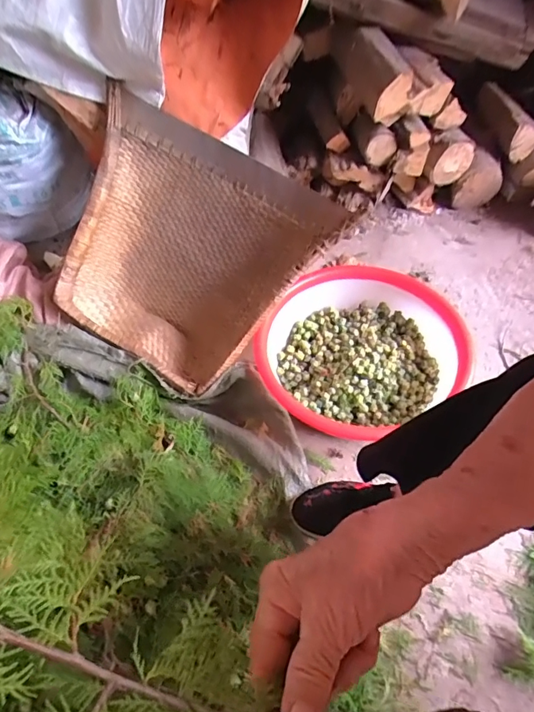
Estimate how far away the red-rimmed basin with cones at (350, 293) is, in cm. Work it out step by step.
Opposite edges: (252, 353), (473, 353)
Real size ≈ 40.0 cm
Size in pixels = 473 − 252 = 221 px
Focal length ≈ 460 px
Distance from the camera = focal length × real size / size in pixels = 460 × 40.0 / 221 = 83.3 cm
